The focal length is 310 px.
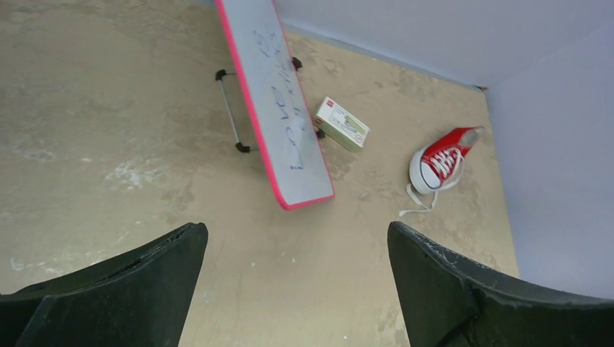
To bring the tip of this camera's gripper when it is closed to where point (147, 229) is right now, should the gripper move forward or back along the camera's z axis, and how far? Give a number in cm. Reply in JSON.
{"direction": "forward", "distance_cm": 30.6}

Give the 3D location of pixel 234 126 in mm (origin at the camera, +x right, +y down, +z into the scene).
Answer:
(-138, -90, 553)

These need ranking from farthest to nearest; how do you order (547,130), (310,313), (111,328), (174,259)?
1. (547,130)
2. (310,313)
3. (174,259)
4. (111,328)

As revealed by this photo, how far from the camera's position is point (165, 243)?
107mm

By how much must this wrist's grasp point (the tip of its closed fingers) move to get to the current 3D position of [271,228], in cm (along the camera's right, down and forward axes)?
(-6.2, 6.5, 38.9)

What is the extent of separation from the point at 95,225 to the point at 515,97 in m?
1.031

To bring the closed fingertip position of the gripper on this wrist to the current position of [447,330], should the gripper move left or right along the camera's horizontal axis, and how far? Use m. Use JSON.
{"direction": "right", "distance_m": 0.045}

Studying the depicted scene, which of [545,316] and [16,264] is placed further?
[16,264]

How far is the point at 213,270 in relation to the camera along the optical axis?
48.0 centimetres

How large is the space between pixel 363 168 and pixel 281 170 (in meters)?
0.360

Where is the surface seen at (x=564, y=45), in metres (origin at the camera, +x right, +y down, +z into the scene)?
(0.631, -0.329, 0.769)

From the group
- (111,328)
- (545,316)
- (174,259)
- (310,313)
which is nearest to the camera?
(545,316)

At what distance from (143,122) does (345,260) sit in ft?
1.377

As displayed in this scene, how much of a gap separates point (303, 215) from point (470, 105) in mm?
629

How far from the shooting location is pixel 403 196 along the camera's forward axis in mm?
685

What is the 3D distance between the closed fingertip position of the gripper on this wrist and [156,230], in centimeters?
38.7

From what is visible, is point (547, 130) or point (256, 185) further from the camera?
point (547, 130)

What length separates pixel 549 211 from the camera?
2.521 ft

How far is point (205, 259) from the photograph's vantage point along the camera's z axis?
479 millimetres

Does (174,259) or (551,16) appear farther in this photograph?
(551,16)

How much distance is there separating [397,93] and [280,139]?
0.493 metres

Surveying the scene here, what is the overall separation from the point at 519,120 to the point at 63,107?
1.030 m

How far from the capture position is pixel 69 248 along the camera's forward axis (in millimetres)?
410

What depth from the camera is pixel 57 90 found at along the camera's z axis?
44.9cm

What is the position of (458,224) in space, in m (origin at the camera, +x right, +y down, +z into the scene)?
(0.351, 0.115, 0.740)

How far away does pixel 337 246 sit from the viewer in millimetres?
584

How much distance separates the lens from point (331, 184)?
0.581 meters
